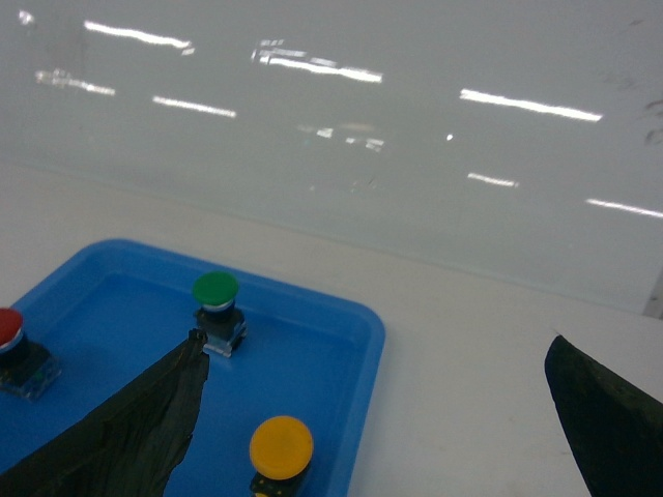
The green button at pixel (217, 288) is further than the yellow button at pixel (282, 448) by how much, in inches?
Approx. 3.7 in.
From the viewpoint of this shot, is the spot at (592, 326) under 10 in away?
No.
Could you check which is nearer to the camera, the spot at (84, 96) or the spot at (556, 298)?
The spot at (556, 298).
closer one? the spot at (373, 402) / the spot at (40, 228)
The spot at (373, 402).
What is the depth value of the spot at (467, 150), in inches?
Approx. 19.3 in.
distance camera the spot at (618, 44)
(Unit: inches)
Approx. 17.0 in.
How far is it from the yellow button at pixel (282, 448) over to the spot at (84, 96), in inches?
Approx. 22.4 in.
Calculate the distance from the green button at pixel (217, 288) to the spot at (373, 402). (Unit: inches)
Approx. 6.5 in.
